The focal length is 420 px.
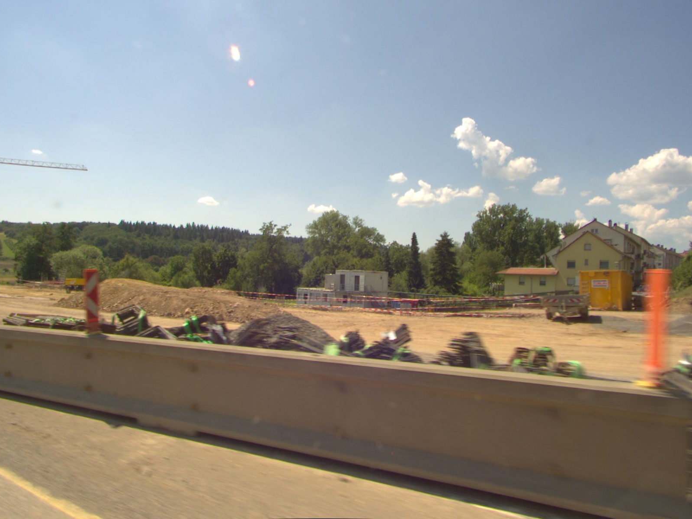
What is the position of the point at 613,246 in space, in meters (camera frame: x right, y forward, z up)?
(49.69, 82.76, 2.23)

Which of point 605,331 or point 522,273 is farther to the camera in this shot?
point 522,273

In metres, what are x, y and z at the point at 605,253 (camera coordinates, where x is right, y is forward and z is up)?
(40.49, 69.34, 0.92)

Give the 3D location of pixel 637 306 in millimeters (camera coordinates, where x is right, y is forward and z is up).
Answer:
(20179, 30874, -3164)

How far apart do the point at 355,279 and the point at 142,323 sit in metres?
50.5

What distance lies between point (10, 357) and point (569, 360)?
11623mm

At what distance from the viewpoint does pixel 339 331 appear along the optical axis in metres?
17.2

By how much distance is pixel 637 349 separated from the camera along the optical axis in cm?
1351

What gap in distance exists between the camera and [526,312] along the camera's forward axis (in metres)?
27.6

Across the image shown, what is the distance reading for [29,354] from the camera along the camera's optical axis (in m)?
4.84

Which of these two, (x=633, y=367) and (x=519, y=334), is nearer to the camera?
(x=633, y=367)

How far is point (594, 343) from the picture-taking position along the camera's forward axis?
1485 cm

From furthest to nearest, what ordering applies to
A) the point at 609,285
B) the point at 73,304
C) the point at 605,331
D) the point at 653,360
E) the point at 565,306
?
the point at 609,285 > the point at 73,304 > the point at 565,306 > the point at 605,331 > the point at 653,360

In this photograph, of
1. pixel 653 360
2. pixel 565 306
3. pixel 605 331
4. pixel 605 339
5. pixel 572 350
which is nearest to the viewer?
pixel 653 360

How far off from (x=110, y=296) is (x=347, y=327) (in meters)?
15.7

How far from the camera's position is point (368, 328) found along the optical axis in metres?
18.1

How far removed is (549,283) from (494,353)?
68557mm

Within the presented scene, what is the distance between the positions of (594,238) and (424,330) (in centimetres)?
6408

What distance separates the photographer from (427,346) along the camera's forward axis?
43.9ft

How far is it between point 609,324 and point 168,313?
20.7m

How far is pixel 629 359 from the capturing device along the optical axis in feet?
37.9

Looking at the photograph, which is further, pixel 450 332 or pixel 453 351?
pixel 450 332

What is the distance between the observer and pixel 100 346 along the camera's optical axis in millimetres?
4306
